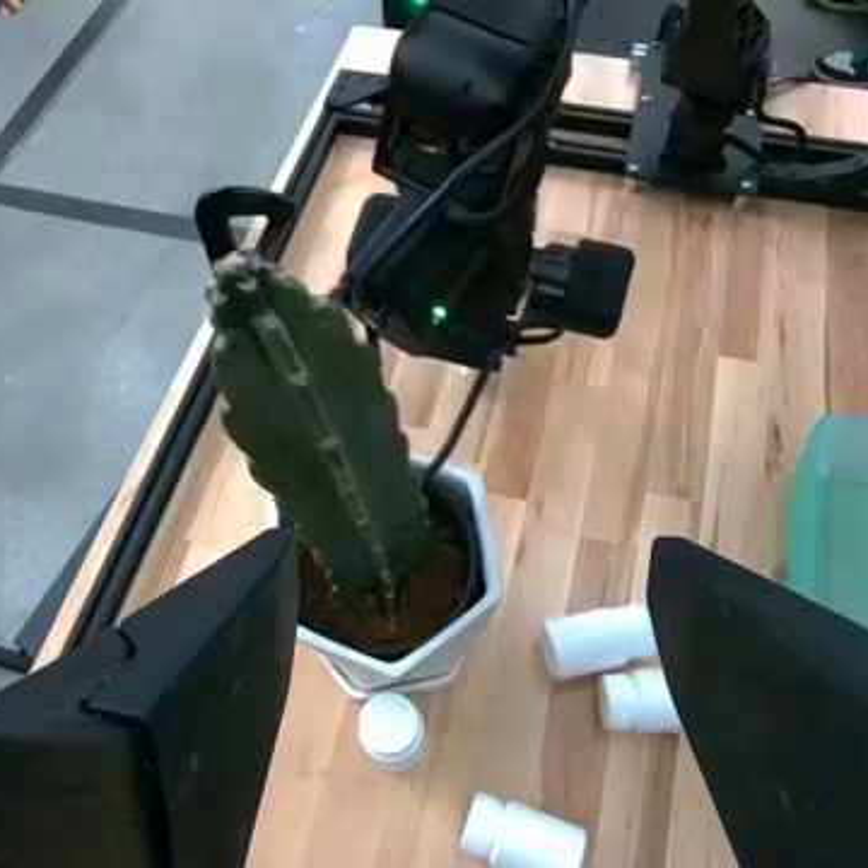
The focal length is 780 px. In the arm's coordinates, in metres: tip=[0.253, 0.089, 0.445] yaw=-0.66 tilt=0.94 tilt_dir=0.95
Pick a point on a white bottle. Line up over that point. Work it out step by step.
White bottle: at (594, 640)
Spot straight below the gripper: below the picture
Error right in the picture ≈ 0.082 m
Error up in the picture ≈ 0.134 m
Picture right, in the arm's axes = (cos(yaw), sin(yaw)) = (cos(-0.66), sin(-0.66)) = (0.790, -0.613)
Picture up, in the arm's axes = (-sin(yaw), cos(yaw)) = (0.613, 0.790)
Move = error right × picture right + error up × picture up = 0.082 × (0.790, -0.613) + 0.134 × (0.613, 0.790) = (0.147, 0.056) m
Goal = tip + move = (0.253, 0.089) + (0.147, 0.056) = (0.400, 0.145) m
Length of the move = √(0.147² + 0.056²) = 0.157 m
Lined up before the move (within 0.02 m)? 0.157 ≥ 0.02, so no
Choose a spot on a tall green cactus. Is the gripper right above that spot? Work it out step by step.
Tall green cactus: at (309, 418)
Spot straight below the gripper: below the picture
Error right in the picture ≈ -0.059 m
Error up in the picture ≈ 0.130 m
Picture right, in the arm's axes = (cos(yaw), sin(yaw)) = (cos(-0.66), sin(-0.66)) = (0.790, -0.613)
Picture up, in the arm's axes = (-sin(yaw), cos(yaw)) = (0.613, 0.790)
Move = error right × picture right + error up × picture up = -0.059 × (0.790, -0.613) + 0.130 × (0.613, 0.790) = (0.033, 0.139) m
Goal = tip + move = (0.253, 0.089) + (0.033, 0.139) = (0.286, 0.228) m
Length of the move = √(0.033² + 0.139²) = 0.143 m
Lined up (within 0.02 m)? 0.143 ≥ 0.02, so no
